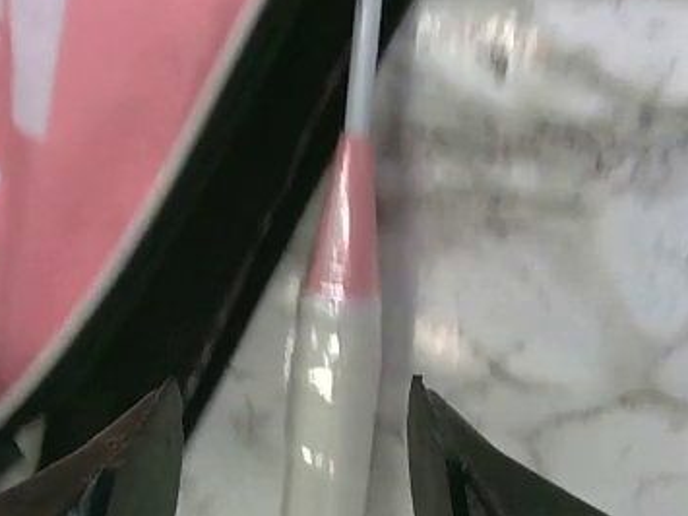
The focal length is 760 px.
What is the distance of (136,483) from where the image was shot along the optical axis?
10.8 cm

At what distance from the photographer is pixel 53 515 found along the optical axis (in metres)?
0.083

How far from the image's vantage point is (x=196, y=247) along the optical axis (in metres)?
0.248

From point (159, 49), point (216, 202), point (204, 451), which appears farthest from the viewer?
point (204, 451)

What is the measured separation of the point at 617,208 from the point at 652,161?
0.015 m

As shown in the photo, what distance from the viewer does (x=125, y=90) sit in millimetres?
193

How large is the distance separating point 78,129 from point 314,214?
0.076 metres

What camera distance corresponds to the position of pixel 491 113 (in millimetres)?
218

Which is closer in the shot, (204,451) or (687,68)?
(687,68)

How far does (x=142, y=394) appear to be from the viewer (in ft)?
0.882

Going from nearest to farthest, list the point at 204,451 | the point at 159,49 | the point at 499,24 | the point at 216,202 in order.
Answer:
1. the point at 159,49
2. the point at 499,24
3. the point at 216,202
4. the point at 204,451

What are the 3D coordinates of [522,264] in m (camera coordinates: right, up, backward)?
(0.051, -0.002, -0.221)

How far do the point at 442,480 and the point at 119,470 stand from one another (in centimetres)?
4.4

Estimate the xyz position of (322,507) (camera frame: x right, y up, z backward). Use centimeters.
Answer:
(-0.7, -7.6, -22.8)

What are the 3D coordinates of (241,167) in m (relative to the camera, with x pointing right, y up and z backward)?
(-0.032, 0.028, -0.237)

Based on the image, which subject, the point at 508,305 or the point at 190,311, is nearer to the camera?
the point at 508,305

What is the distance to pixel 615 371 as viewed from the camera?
0.216 meters

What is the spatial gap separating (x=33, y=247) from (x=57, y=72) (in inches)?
1.89

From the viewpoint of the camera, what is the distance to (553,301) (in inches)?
8.62

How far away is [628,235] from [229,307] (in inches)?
5.01

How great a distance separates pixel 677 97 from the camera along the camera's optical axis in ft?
0.659

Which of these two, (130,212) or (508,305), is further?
(508,305)

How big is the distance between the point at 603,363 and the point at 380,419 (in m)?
0.071
